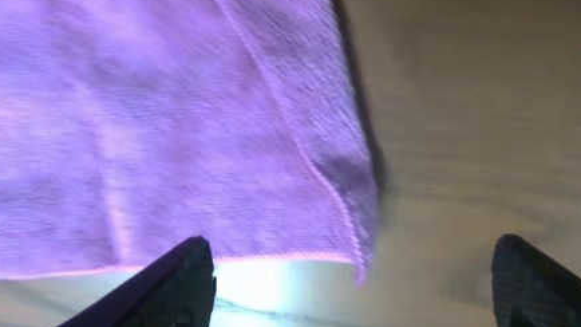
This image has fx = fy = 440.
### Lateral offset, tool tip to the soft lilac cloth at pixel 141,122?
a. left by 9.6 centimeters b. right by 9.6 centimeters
a. left by 9.6 centimeters

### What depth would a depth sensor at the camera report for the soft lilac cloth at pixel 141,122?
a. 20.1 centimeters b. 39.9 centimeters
a. 20.1 centimeters

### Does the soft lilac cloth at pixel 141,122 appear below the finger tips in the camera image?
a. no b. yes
a. no

